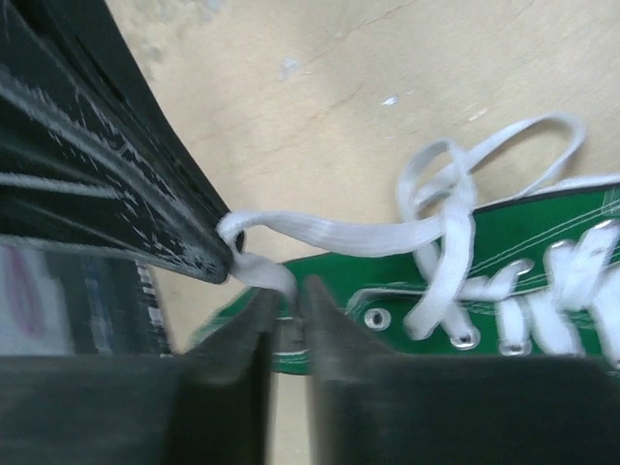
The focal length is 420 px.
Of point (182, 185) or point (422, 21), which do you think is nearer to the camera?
point (182, 185)

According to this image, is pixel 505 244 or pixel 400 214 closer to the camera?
pixel 505 244

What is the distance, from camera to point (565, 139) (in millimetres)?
206

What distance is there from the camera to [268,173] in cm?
29.1

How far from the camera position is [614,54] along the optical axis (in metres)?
0.20

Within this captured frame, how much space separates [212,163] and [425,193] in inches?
6.48

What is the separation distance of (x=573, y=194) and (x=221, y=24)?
0.28 m

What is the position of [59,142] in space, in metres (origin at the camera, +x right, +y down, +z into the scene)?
(-0.059, -0.021, 0.096)

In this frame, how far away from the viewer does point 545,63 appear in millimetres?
215

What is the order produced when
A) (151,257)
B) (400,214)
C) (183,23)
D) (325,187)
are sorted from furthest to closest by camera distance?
1. (183,23)
2. (325,187)
3. (400,214)
4. (151,257)

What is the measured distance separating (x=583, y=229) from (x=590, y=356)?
1.94 inches

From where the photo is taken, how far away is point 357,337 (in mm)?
89

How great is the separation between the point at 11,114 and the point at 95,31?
0.089 ft

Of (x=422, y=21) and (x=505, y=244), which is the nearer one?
(x=505, y=244)

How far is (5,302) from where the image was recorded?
1.404 feet

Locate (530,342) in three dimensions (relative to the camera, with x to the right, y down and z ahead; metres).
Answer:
(0.080, 0.040, 0.153)

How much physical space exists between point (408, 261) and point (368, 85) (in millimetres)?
124

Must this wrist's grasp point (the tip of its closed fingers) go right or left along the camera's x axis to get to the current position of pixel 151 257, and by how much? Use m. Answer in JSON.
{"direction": "left", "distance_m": 0.038}

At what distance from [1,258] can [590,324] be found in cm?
52.6

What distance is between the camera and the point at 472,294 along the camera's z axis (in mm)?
164

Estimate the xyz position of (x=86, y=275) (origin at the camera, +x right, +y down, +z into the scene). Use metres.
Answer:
(-0.201, 0.039, 0.369)

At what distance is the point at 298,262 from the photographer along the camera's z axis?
231mm

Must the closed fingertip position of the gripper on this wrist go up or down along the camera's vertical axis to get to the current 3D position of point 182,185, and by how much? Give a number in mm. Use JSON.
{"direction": "up", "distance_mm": 30}

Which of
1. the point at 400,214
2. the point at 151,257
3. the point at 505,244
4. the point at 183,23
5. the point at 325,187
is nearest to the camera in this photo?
the point at 151,257

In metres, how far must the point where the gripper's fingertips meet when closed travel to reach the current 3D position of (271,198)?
0.14

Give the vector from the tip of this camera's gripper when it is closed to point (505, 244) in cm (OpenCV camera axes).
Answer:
(9.0, -1.2, 3.3)

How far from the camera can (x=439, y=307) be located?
0.525 feet
